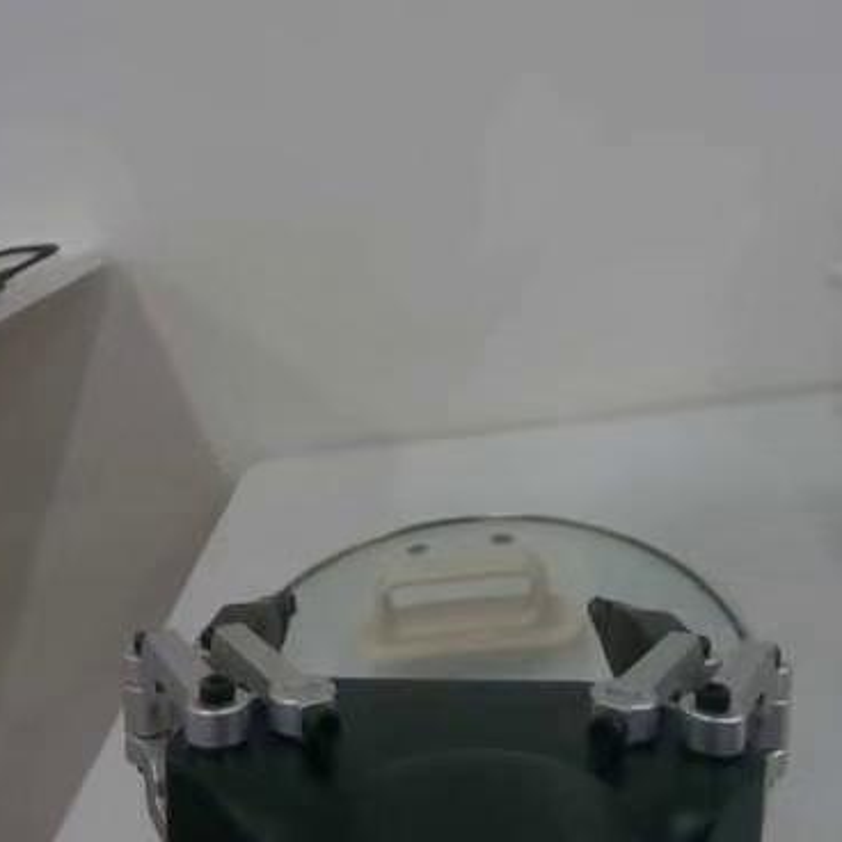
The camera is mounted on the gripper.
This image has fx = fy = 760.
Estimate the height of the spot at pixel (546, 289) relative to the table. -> 11.2cm
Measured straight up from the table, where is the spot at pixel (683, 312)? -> 7.9cm
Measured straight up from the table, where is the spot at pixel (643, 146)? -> 20.8cm
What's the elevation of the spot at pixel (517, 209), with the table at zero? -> 17.7cm
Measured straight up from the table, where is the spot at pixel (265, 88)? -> 28.7cm
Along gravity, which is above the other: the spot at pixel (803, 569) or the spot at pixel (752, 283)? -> the spot at pixel (752, 283)
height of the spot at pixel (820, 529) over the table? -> 0.0cm
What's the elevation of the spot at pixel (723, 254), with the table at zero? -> 12.0cm
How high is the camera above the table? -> 28.5cm
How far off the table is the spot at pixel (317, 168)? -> 22.8cm
